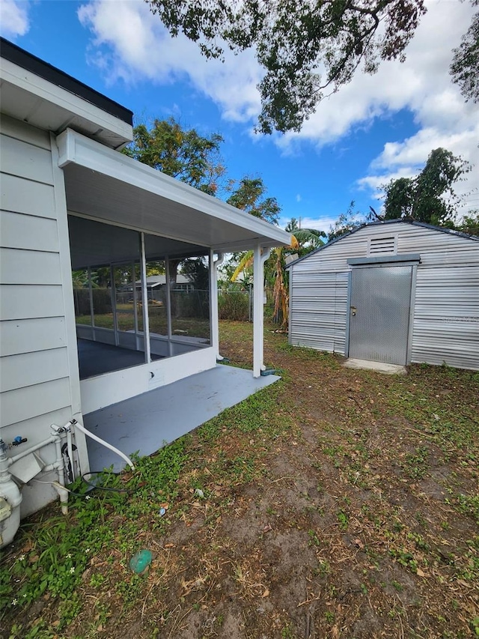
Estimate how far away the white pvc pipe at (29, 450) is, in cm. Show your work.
Opposite edges: (7, 463), (58, 436)
Actual size ≈ 38.1 cm
Apparent size = √((58 - 7)² + (463 - 436)²) = 58 px
Focal length ≈ 250 px
Depth = focal length × actual size / apparent size = 250 × 38.1 / 58 = 164.2 cm
